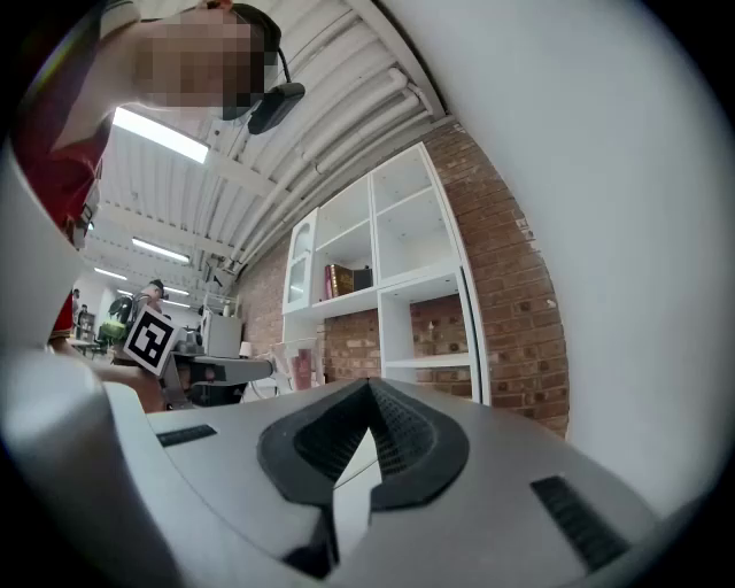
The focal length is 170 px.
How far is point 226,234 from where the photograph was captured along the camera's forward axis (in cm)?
264.5

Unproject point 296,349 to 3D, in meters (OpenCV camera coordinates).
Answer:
(-0.100, 0.080, 0.228)

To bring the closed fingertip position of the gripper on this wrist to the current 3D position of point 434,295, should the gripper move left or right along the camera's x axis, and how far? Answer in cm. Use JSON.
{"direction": "right", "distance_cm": 27.2}

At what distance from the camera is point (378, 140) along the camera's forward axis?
1132 millimetres

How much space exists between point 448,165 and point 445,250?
0.630 meters

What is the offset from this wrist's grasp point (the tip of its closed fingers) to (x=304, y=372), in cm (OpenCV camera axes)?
(-7.9, 5.6, 11.0)

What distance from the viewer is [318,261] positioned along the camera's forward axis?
0.953m

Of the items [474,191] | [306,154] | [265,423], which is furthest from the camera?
[306,154]

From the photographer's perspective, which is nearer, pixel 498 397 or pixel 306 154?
pixel 498 397

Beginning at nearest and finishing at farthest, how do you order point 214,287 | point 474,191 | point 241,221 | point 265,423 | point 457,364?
1. point 265,423
2. point 457,364
3. point 474,191
4. point 241,221
5. point 214,287

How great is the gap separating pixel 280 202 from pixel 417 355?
226.9cm

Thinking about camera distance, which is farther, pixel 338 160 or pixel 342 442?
pixel 338 160

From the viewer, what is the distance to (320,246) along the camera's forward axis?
0.992 meters

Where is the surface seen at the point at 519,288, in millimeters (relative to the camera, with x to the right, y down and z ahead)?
(608, -15, 567)

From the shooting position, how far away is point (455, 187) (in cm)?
82.8

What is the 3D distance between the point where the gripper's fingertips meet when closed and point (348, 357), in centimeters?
100.4

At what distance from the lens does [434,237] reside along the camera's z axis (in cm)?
77.7

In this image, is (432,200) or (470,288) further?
(432,200)

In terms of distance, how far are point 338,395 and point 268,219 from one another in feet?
8.185

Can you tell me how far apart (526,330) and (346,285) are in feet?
2.788

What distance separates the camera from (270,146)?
4.496 feet

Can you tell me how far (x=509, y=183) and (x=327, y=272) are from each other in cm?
105.1

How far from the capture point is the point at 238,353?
233.4 centimetres

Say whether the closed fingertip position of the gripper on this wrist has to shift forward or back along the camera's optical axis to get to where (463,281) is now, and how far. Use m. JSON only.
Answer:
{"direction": "forward", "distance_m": 0.330}

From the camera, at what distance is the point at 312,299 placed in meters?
0.868

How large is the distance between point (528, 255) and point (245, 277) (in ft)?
14.065

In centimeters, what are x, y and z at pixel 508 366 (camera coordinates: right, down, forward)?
(54.2, 28.8, 53.5)
